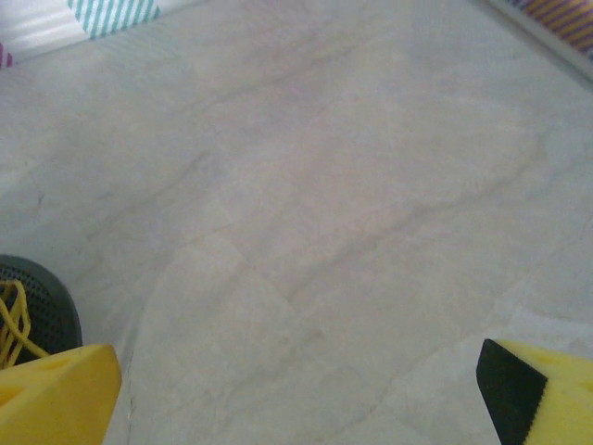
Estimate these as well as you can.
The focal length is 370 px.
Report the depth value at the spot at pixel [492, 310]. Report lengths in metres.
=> Roughly 0.157 m.
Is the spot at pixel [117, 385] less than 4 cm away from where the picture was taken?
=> Nope.
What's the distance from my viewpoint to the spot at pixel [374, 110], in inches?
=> Roughly 9.7 in.
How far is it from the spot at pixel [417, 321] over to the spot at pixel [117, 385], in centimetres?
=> Roughly 12.1 cm.
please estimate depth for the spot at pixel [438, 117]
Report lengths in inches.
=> Roughly 9.1 in.
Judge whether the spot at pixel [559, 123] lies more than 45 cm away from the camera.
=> Nope.
